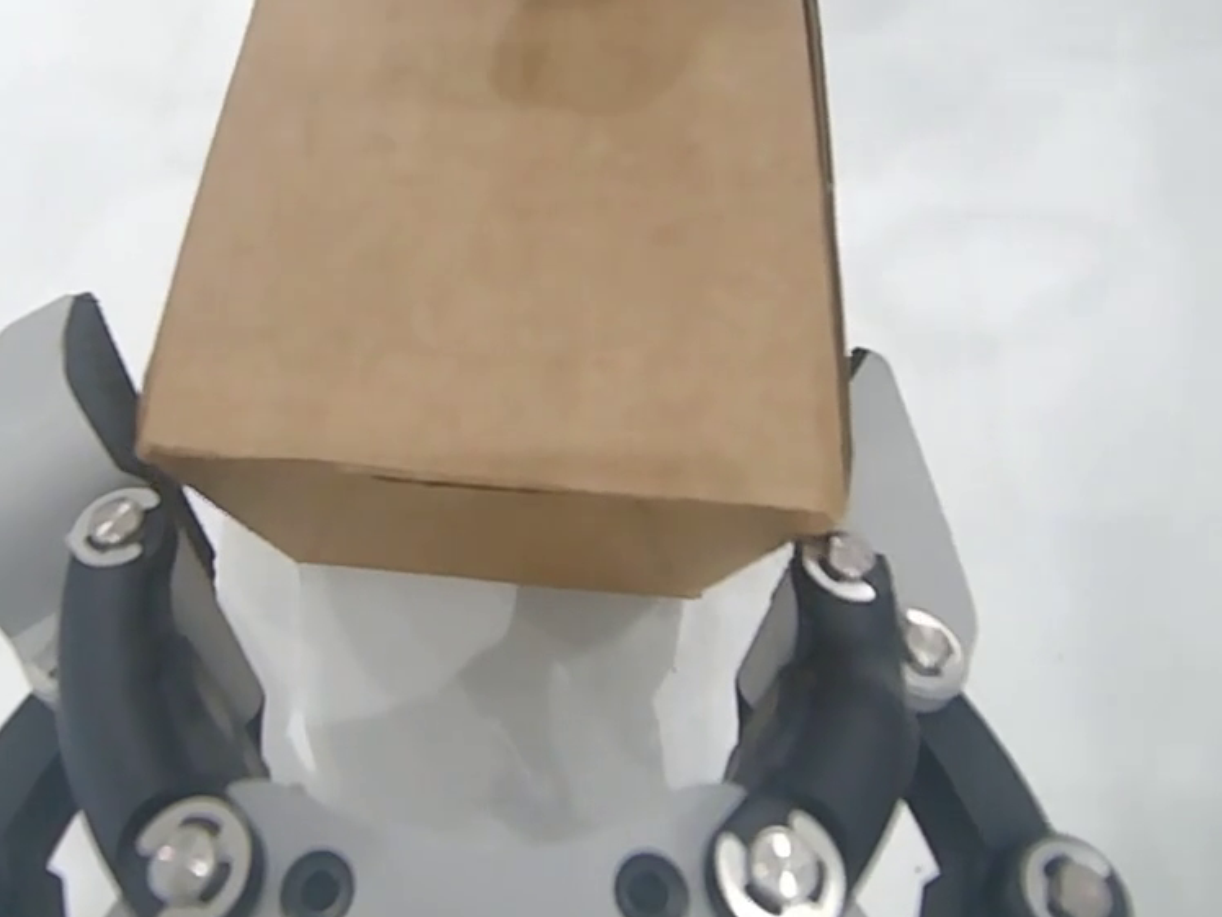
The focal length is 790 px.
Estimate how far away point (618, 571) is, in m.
0.126
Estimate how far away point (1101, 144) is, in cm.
20.1
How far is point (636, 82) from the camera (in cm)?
10.6
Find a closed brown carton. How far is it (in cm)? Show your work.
Pixel: (510, 250)
Edges: (176, 260), (841, 290)
Apparent span = √((841 - 176)² + (290 - 260)²) = 666 px
Actual span ≈ 8.0 cm
Distance = focal length · actual span / apparent span = 790 · 8.0 / 666 = 9.5 cm
